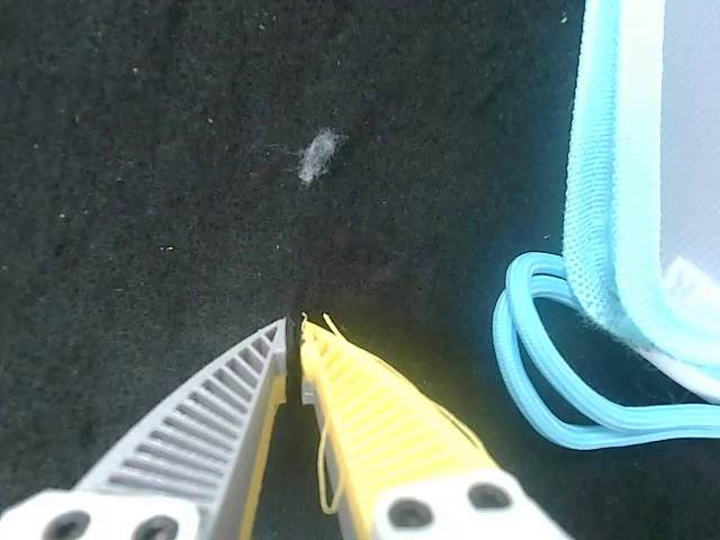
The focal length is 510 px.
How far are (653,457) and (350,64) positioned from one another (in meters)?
0.144

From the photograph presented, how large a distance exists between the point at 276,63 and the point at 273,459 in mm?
113

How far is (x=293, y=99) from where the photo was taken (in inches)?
5.91

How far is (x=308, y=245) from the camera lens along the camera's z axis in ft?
0.483

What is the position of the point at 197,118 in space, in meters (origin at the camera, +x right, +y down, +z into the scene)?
(-0.043, -0.042, 0.148)

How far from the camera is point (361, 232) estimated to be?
14.8 cm

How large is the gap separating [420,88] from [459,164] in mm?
26

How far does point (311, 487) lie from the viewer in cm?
14.2

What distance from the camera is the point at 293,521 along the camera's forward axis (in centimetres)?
14.1

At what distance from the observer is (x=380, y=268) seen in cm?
14.8

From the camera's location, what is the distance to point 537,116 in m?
0.154

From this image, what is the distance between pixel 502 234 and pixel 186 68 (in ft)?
0.342

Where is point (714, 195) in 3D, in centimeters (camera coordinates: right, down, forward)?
(11.2, -2.1, 15.6)

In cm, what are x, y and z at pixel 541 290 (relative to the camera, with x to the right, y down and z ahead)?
(5.5, 0.8, 14.5)

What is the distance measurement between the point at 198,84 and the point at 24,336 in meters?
0.086

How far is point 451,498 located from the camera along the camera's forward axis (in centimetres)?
7.5

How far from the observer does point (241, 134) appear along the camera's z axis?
14.9 centimetres

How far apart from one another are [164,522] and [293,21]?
0.135 meters
